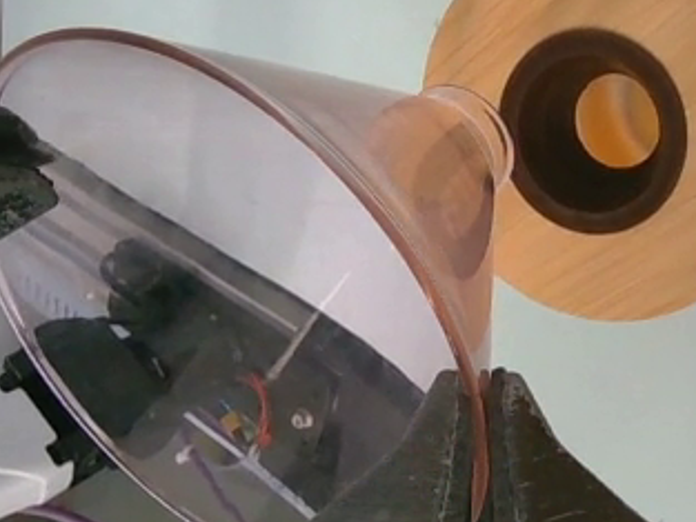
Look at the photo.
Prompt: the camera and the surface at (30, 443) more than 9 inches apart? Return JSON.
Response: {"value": true}

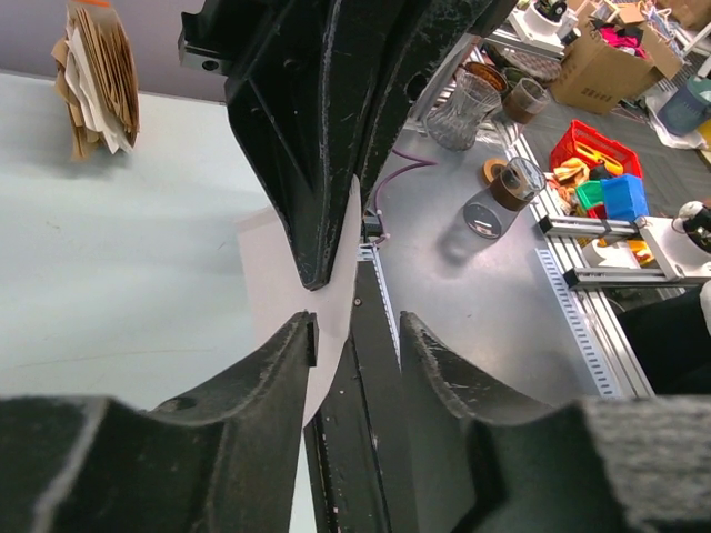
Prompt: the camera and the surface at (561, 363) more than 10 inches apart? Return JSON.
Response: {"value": true}

